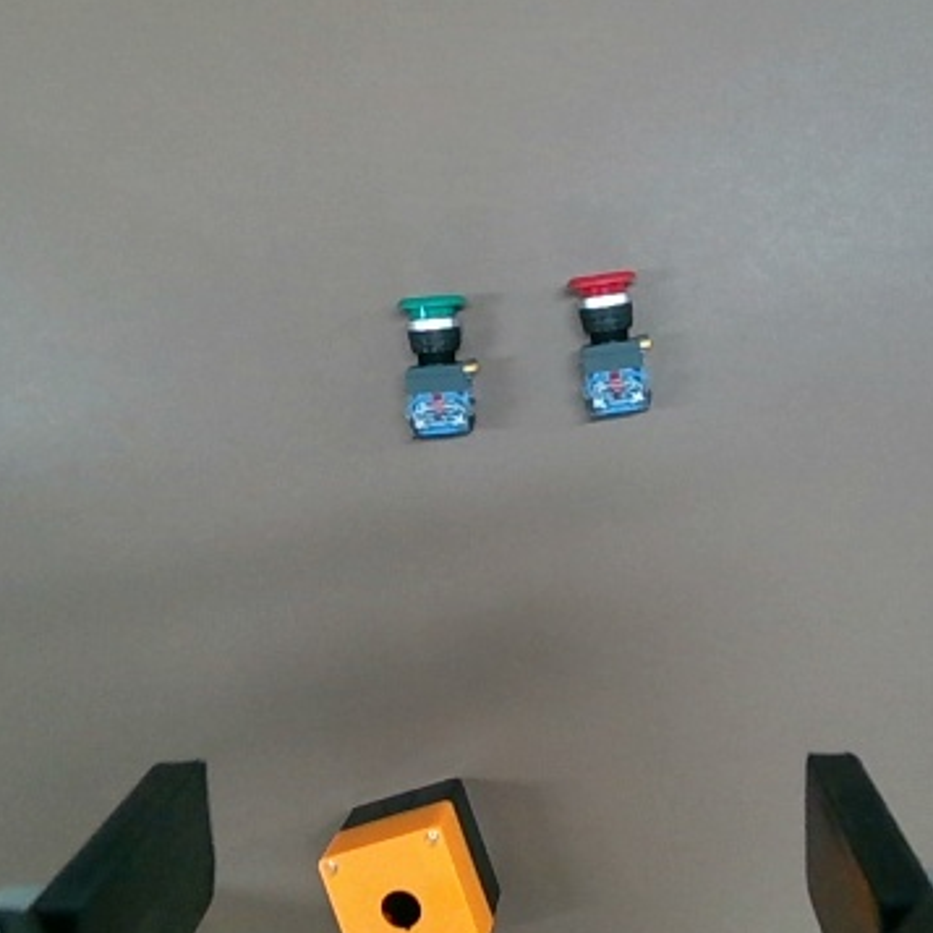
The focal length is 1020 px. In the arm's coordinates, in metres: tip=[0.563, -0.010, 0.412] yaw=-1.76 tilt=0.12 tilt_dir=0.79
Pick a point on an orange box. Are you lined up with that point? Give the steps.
Orange box: at (403, 871)
Spot straight below the gripper: (623, 474)
Gap right in the image ≈ -0.117 m
Gap up in the image ≈ -0.209 m
Image right, in the arm's axes = (cos(yaw), sin(yaw)) = (cos(-1.76), sin(-1.76)) = (-0.188, -0.982)
Image up, in the arm's axes = (-sin(yaw), cos(yaw)) = (0.982, -0.188)
Move = gap right × image right + gap up × image up = -0.117 × (-0.188, -0.982) + (-0.209) × (0.982, -0.188) = (-0.183, 0.154) m
Goal = tip + move = (0.563, -0.010) + (-0.183, 0.154) = (0.380, 0.144) m
Length of the move = √((-0.183)² + 0.154²) = 0.239 m
Lined up (within 0.02 m)? 0.239 ≥ 0.02, so no
